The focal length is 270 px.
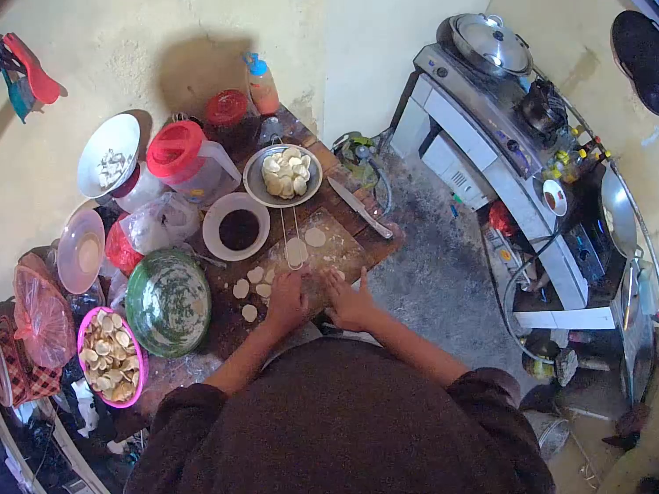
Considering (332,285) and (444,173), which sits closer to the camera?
(332,285)

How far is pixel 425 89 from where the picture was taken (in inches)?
41.22

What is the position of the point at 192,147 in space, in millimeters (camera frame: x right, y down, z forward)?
(-258, -188, 440)

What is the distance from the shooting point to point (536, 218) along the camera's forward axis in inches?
35.64

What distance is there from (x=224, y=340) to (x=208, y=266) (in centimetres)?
17.8

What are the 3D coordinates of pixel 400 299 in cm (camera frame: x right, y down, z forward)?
(38.4, 28.4, 140.8)

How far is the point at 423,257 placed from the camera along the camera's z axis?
1452 mm

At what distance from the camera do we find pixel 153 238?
0.54 m

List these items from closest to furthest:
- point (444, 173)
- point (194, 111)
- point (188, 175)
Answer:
1. point (188, 175)
2. point (194, 111)
3. point (444, 173)

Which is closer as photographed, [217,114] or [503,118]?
[217,114]

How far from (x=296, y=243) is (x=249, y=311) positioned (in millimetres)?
186

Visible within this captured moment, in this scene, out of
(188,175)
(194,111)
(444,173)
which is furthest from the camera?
(444,173)

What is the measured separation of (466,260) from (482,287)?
0.642 feet

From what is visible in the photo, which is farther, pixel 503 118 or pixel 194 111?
pixel 503 118

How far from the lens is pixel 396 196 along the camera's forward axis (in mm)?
1527

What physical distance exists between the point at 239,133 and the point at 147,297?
0.48 metres

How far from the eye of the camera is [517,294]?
1350 mm

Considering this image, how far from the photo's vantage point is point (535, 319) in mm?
1302

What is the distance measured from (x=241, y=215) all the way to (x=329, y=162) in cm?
26.2

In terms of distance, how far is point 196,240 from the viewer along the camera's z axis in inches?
24.03

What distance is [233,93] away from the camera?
562 mm

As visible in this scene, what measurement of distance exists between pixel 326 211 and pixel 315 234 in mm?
63

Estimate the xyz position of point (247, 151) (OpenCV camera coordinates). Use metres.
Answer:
(-0.205, -0.239, 0.627)
